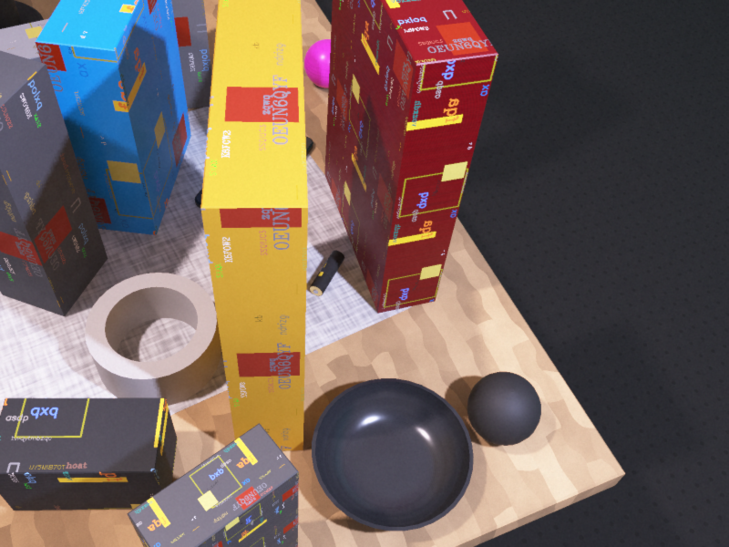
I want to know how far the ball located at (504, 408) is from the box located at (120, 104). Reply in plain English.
Close to 15.7 inches.
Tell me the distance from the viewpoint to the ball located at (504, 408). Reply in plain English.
Somewhere near 22.9 inches.
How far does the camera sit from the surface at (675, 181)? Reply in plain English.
Maybe 85.2 inches.
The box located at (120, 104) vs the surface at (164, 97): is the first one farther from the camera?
No
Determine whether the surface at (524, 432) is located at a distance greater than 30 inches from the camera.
No
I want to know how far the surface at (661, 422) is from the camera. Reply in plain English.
I'd estimate 65.6 inches.
